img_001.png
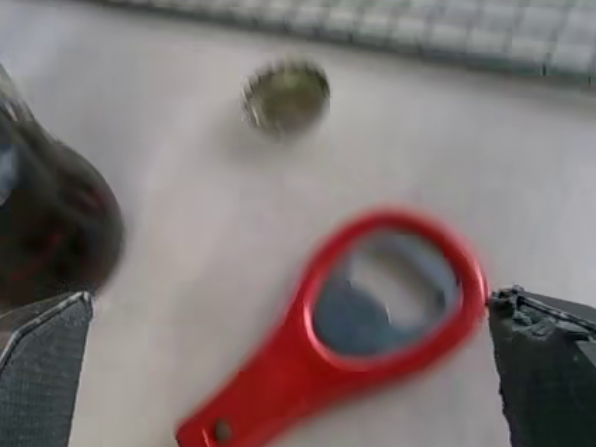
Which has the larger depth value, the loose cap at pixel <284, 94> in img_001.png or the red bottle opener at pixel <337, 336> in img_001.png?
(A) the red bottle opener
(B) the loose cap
(B)

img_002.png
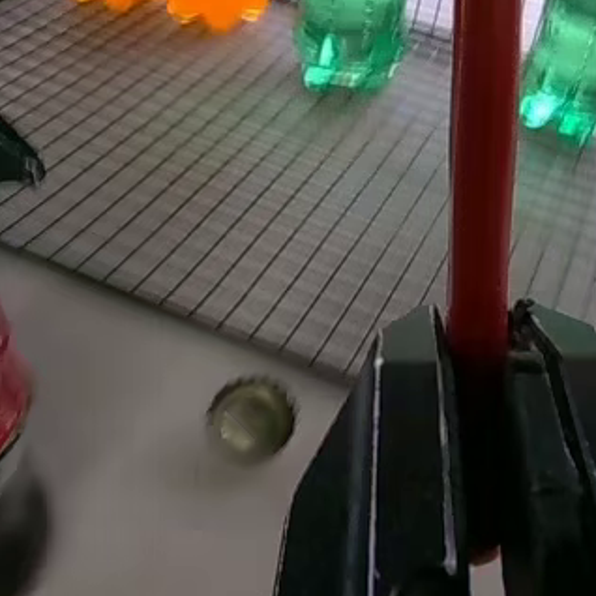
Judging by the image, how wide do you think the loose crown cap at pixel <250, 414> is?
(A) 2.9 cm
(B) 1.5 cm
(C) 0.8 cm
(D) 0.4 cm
(A)

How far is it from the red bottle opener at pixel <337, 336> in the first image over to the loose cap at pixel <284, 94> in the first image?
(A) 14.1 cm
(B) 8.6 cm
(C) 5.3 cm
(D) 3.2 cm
(B)

